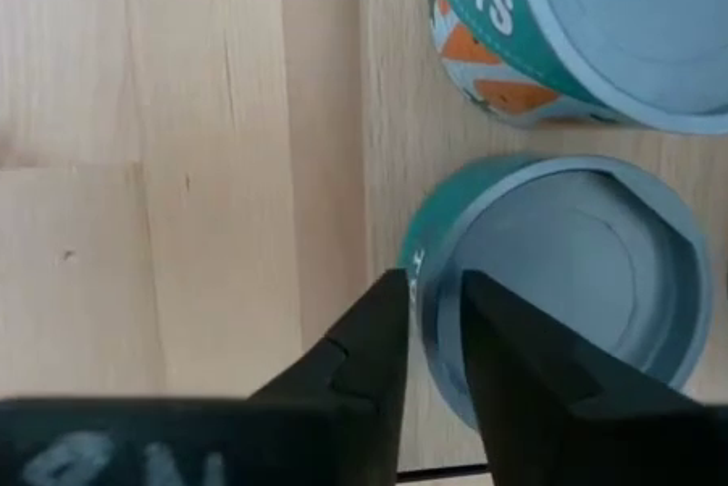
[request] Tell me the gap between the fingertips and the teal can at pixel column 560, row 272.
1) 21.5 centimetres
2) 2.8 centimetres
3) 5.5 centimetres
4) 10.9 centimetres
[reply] 2
